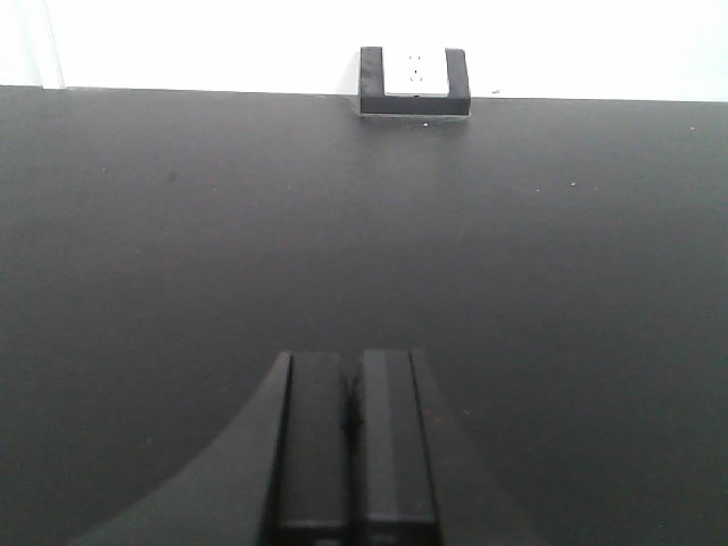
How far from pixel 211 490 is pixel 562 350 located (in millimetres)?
321

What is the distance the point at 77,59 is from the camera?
0.792 m

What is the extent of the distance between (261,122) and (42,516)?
0.535m

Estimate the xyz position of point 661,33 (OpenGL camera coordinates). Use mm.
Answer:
(429, 297, -779)

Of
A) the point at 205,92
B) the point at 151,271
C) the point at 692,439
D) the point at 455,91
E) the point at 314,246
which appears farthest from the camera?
the point at 205,92

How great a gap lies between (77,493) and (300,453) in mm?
225

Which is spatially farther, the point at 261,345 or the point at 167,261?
the point at 167,261

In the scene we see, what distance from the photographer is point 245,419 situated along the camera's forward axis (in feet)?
0.305

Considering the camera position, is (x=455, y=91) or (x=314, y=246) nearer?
(x=314, y=246)

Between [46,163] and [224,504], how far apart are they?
601 mm

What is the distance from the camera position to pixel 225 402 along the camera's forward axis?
312mm

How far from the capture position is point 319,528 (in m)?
0.076

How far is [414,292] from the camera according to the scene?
0.405 m

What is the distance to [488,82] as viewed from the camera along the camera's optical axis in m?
0.817

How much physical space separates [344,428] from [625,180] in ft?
1.904

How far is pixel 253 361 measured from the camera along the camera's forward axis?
340 mm

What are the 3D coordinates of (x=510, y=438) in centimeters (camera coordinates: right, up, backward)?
(8.4, -9.9, -29.6)

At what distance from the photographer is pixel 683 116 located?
76.7 centimetres

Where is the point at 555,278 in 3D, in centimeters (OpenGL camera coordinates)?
(15.6, -2.2, -42.7)

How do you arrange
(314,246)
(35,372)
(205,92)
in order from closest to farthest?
1. (35,372)
2. (314,246)
3. (205,92)

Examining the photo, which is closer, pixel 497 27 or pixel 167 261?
pixel 167 261

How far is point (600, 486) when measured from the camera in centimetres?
27.3

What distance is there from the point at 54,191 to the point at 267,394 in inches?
19.78
